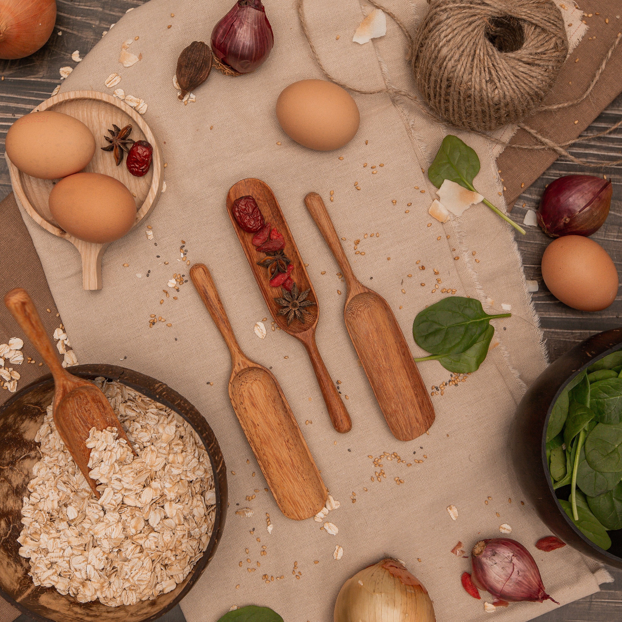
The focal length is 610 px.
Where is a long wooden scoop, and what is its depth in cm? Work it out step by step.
Location: (267, 418)
Endpoints: (196, 264), (310, 517)
Span in the image = √((310 − 196)² + (517 − 264)²) = 277 px
True span ≈ 19.2 cm
Distance from the camera = focal length × true span / span in the image = 610 × 19.2 / 277 = 42.3 cm
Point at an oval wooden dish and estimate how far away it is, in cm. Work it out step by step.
Location: (101, 162)
Endpoints: (84, 288), (109, 96)
Span in the image = √((109 − 84)² + (288 − 96)²) = 194 px
True span ≈ 13.3 cm
Distance from the camera = focal length × true span / span in the image = 610 × 13.3 / 194 = 41.8 cm
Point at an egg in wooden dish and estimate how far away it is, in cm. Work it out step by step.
Location: (50, 145)
Endpoints: (6, 142), (94, 147)
Span in the image = √((94 − 6)² + (147 − 142)²) = 88 px
True span ≈ 5.6 cm
Distance from the camera = focal length × true span / span in the image = 610 × 5.6 / 88 = 38.8 cm
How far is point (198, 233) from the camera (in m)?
0.43
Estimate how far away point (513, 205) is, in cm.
44.2
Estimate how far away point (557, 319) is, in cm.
44.1
